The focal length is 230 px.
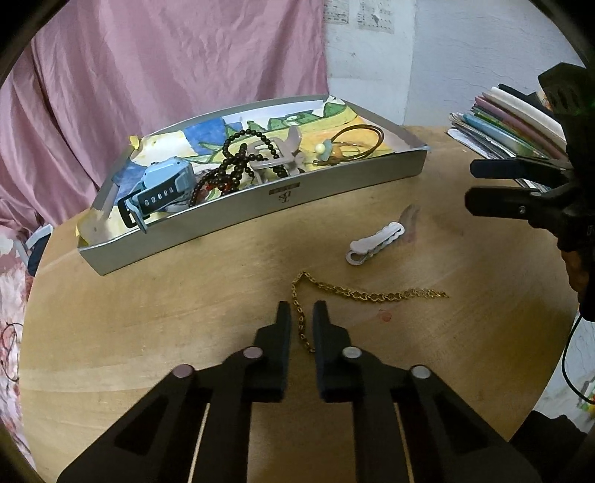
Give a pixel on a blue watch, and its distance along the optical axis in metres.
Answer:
(164, 186), 0.153 metres

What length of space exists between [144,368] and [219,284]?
0.079 m

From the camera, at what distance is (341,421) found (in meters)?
0.091

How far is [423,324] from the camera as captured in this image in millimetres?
121

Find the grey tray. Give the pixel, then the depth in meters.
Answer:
(260, 212), 0.178 meters

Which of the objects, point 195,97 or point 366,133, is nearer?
point 366,133

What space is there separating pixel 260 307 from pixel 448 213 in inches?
7.42

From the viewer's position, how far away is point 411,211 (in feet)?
0.606

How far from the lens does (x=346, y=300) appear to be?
0.136m

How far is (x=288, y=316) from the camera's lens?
0.341 feet

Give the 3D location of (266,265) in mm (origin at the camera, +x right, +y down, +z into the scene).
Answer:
(-22, 10, 154)

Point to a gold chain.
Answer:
(372,295)

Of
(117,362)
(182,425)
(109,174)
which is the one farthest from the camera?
(109,174)

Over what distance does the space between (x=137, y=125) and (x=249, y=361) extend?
85.8cm

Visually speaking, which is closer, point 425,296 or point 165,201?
point 425,296

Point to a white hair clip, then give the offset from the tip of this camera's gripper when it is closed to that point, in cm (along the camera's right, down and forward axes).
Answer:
(376, 242), offset (5.5, -4.1, 2.4)

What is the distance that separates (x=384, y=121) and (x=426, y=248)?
7.52 inches

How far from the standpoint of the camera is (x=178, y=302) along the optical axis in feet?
0.448

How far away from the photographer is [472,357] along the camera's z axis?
102 millimetres

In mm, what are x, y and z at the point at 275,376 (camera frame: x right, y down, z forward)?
(-8, 42, 68)

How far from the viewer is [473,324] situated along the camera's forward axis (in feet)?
0.380
